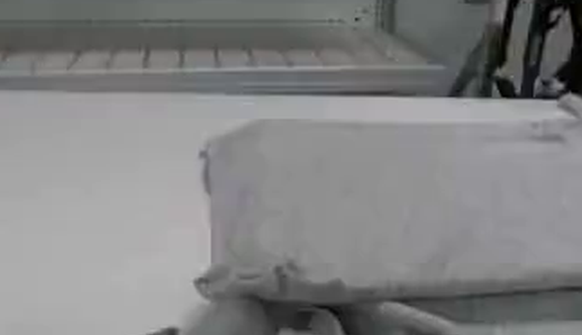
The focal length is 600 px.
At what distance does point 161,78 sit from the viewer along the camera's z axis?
0.92 m

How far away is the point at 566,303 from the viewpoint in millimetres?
286

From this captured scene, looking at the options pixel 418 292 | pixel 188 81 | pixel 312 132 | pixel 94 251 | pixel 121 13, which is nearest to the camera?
pixel 418 292

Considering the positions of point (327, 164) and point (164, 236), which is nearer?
point (164, 236)

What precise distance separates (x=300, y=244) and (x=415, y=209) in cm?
8.8

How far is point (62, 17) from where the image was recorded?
3.939 feet

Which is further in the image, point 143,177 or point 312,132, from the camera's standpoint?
point 312,132

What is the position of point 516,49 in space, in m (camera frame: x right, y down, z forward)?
(0.436, -0.228, 1.196)

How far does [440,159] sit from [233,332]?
25.4cm

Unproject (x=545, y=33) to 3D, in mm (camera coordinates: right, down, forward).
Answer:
(447, -236, 1091)

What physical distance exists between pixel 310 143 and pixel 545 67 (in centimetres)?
85.0

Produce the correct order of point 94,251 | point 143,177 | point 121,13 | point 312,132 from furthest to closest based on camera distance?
point 121,13, point 312,132, point 143,177, point 94,251

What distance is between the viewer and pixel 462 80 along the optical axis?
94.8 cm

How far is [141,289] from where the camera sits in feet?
0.94

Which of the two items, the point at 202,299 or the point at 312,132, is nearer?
the point at 202,299

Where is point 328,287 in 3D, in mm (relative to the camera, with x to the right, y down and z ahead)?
(16, 53, 264)

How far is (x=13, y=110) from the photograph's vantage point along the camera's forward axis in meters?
0.52

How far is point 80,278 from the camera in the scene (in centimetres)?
29.1

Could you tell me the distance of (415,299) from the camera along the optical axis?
10.88 inches

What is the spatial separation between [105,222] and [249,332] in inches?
5.22

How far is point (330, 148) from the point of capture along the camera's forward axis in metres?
0.46

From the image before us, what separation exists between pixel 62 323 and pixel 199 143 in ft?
0.76

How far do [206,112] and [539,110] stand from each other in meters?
0.32
